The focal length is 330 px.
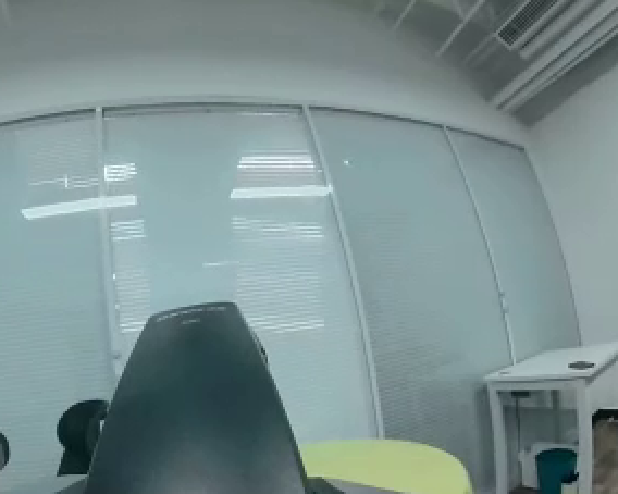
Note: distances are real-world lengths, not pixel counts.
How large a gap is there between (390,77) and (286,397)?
209.4 cm

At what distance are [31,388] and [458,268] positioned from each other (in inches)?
83.38

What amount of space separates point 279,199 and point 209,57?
0.904 m

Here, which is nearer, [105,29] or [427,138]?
[105,29]

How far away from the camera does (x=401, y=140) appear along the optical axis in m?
2.032

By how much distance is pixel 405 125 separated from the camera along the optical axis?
6.911 ft

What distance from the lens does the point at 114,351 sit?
3.183ft

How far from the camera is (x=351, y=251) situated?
1597 millimetres

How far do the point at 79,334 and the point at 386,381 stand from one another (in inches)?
52.00

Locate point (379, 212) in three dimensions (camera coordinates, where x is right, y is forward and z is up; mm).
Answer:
(359, 1755, 178)

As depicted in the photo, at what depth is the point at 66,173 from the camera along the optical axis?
3.678 ft

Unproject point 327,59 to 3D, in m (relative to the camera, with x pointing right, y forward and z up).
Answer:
(0.159, 2.029, 1.155)

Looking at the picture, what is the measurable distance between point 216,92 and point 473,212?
163.4 cm

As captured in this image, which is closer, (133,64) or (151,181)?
(151,181)

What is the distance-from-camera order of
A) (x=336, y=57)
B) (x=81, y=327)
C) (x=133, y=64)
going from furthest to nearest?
(x=336, y=57)
(x=133, y=64)
(x=81, y=327)

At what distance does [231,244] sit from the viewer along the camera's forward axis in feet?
4.403

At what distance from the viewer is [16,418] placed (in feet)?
2.394

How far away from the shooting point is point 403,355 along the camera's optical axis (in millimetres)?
1540

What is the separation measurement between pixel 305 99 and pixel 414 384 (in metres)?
1.549

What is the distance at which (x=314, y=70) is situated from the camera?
6.353 ft

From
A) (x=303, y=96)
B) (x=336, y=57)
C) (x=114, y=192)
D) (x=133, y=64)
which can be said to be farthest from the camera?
(x=336, y=57)

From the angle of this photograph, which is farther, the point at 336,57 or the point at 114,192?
the point at 336,57

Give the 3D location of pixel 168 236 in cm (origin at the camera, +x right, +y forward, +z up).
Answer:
(-54.9, 123.3, 5.7)
